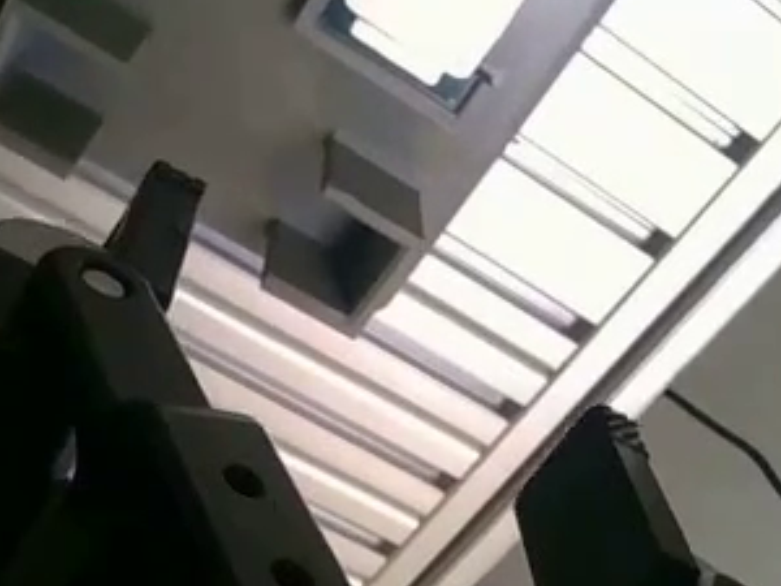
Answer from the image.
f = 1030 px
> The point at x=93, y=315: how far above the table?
Relative to the table, the height of the point at x=93, y=315 is 22 centimeters.
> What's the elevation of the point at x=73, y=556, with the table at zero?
The point at x=73, y=556 is 24 centimeters above the table.
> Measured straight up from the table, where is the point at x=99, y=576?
Measured up from the table, the point at x=99, y=576 is at 24 centimeters.
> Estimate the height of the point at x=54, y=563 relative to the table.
Measured up from the table, the point at x=54, y=563 is at 24 centimeters.
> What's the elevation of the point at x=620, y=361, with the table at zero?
Measured up from the table, the point at x=620, y=361 is at 0 centimeters.
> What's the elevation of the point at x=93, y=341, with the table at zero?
The point at x=93, y=341 is 22 centimeters above the table.
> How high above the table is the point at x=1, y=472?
Relative to the table, the height of the point at x=1, y=472 is 23 centimeters.
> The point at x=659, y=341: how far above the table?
The point at x=659, y=341 is 0 centimeters above the table.
